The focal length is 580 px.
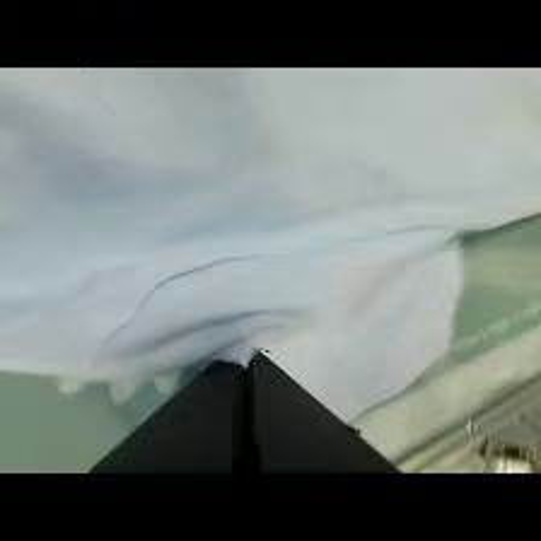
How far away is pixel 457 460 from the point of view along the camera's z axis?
0.403 metres

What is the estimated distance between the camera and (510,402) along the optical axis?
41.2 cm

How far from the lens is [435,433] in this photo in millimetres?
375

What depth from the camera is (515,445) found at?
1.358ft

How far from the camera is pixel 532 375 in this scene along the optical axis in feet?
1.357

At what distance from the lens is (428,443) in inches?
14.76

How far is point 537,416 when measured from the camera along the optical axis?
43.0 centimetres

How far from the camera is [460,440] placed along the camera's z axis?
39.7 cm
